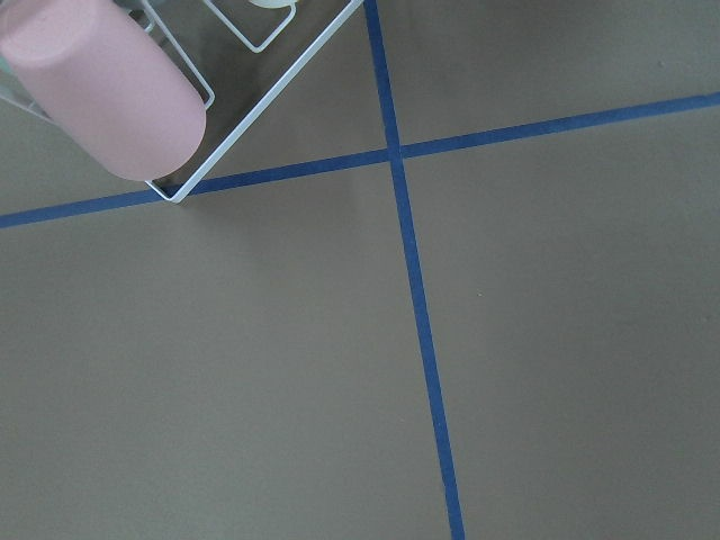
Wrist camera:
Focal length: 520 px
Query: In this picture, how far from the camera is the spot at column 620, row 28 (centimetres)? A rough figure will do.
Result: The depth is 39 cm.
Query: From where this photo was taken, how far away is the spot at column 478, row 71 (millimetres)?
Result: 392 mm, roughly.
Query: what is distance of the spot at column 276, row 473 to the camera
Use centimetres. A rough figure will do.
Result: Depth: 39 cm.
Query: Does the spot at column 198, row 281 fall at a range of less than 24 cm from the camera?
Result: no
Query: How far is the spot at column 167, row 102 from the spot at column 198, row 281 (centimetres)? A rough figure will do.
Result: That's roughly 14 cm.
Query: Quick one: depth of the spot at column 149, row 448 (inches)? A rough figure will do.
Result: Its depth is about 16 in.
